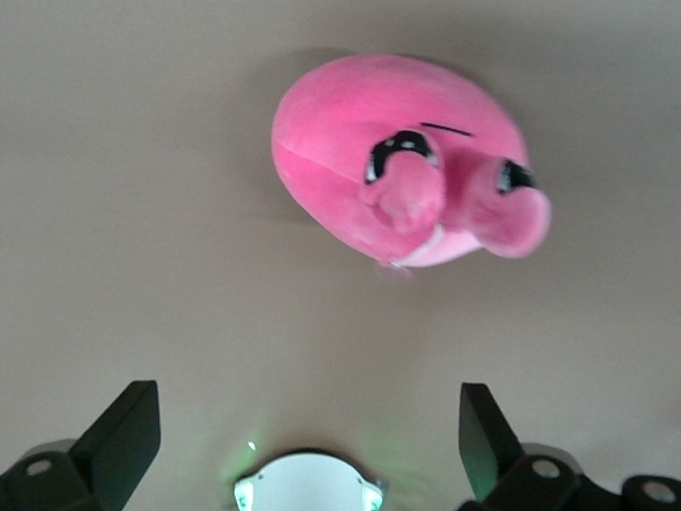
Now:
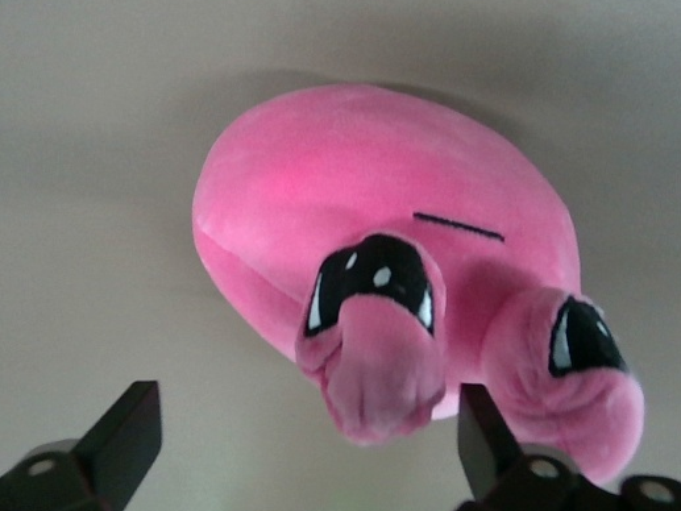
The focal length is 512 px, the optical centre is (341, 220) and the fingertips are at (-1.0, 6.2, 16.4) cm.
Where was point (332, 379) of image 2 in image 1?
[387, 202]
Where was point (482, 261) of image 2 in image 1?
[461, 148]
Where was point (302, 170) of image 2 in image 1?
[352, 103]
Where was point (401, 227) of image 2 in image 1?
[414, 128]
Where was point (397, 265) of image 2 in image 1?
[416, 139]
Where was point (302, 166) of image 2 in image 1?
[352, 100]
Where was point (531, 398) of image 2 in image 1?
[488, 209]
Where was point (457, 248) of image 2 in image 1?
[446, 141]
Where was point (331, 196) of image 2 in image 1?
[371, 116]
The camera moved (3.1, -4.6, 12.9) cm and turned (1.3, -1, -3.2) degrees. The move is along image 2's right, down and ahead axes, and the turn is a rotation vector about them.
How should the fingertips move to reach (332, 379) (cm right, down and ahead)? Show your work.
Same point in image 1: (387, 202)
Lens distortion: small
Without the rotation = (387, 202) rotated by (-1.3, 1, 3.2) degrees = (397, 216)
Shift in y = 216 − 379 = -163 px
Pixels from centre = 216 − 220 = -4 px
Depth = (focal length × move down − pixels from centre × move ahead) / shift = (512 × (-4.6) − (-4) × 12.9) / (-163) = (-2355.2 − (-51.6)) / (-163) = -2303.6 / (-163) = 14.1 cm
Right of the camera = (x − centre x) × depth / focal length = (332 − 341) × 14.1 / 512 = -0.2 cm
Down from the camera = (y − centre y) × depth / focal length = (379 − 220) × 14.1 / 512 = 4.4 cm
From the fingertips = (right, down, depth) − fingertips = (-0.2, 4.4, 14.1) − (-1.0, 6.2, 16.4) = (0.8, -1.8, -2.3) cm
Is that point where the fingertips would close? no
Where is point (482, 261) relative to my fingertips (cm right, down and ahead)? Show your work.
Same point in image 1: (461, 148)
Lens distortion: small
Without the rotation = (461, 148) rotated by (-1.3, 1, 3.2) degrees = (474, 167)
Shift in y = 167 − 261 = -94 px
Pixels from centre = 167 − 220 = -53 px
Depth = (focal length × move down − pixels from centre × move ahead) / shift = (512 × (-4.6) − (-53) × 12.9) / (-94) = (-2355.2 − (-683.7)) / (-94) = -1671.5 / (-94) = 17.8 cm
Right of the camera = (x − centre x) × depth / focal length = (482 − 341) × 17.8 / 512 = 4.9 cm
Down from the camera = (y − centre y) × depth / focal length = (261 − 220) × 17.8 / 512 = 1.4 cm
From the fingertips = (right, down, depth) − fingertips = (4.9, 1.4, 17.8) − (-1.0, 6.2, 16.4) = (5.9, -4.8, 1.4) cm
Is that point where the fingertips would close? no
